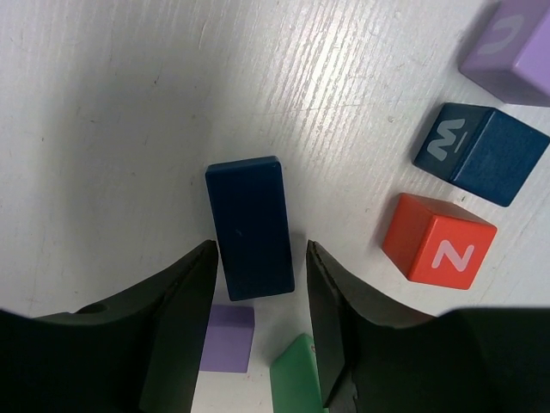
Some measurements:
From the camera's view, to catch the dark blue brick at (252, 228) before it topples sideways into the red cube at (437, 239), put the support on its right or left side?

right

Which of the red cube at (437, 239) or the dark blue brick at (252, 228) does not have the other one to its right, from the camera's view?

the red cube

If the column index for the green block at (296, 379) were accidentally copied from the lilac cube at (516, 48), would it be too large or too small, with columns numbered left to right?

too large

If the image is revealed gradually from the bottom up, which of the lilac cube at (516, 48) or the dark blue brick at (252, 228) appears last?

the lilac cube

